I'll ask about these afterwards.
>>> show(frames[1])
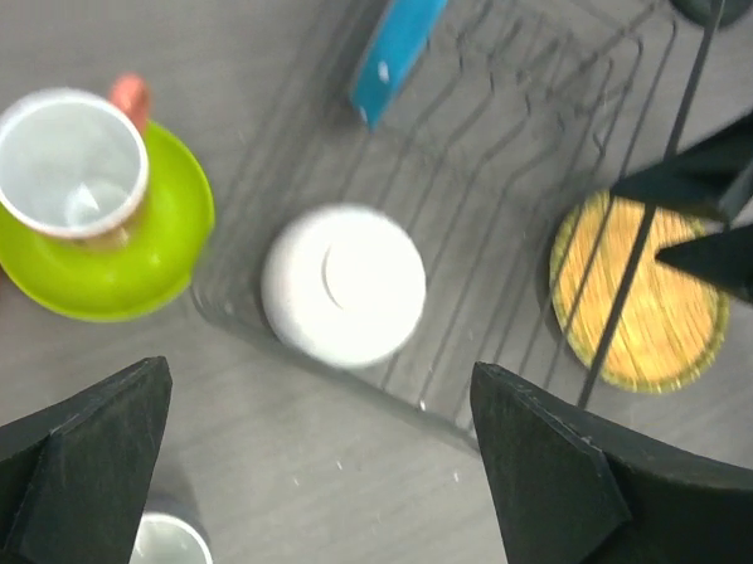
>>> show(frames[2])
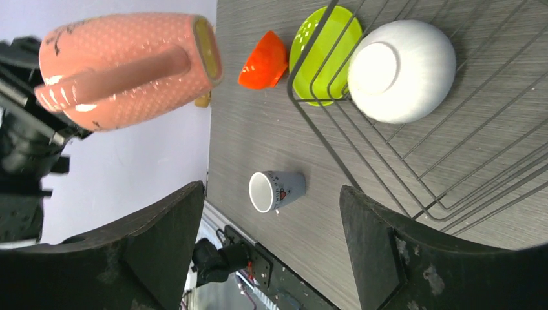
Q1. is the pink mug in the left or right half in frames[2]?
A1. left

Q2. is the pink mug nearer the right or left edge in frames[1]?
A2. left

